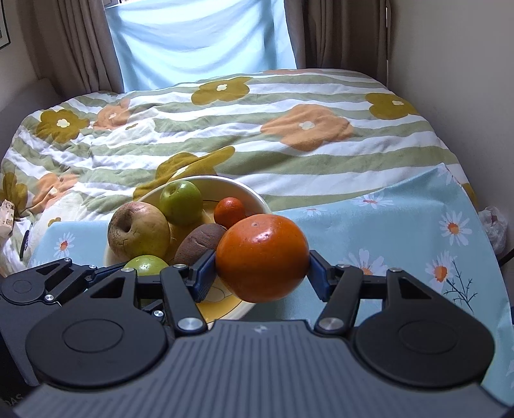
The blue daisy-print cloth at (421,225) from the bowl at (220,304), distance? I need it in centimetres. About 25.4 centimetres
The orange at (263,254) width? I need it in centimetres. About 5.0 centimetres
Say which is nearer to the lens: the orange at (263,254) or the green apple at (181,202). The orange
